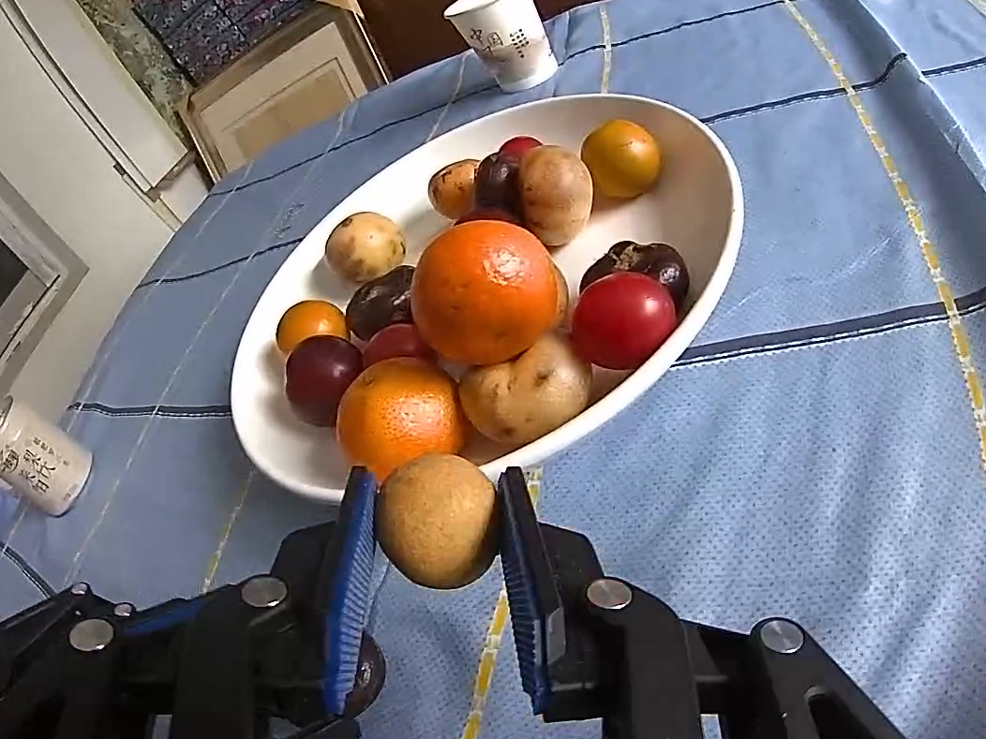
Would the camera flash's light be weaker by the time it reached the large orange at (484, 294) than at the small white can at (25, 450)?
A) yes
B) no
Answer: B)
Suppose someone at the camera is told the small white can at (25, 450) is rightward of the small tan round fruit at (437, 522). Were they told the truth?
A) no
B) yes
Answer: A)
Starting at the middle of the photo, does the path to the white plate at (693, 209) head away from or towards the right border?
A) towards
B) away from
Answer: A)
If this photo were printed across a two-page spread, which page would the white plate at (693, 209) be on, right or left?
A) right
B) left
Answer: A)
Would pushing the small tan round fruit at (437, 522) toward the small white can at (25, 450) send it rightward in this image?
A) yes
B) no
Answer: B)
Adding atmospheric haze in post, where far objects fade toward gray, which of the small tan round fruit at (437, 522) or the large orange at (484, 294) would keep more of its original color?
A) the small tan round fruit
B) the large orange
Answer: A)
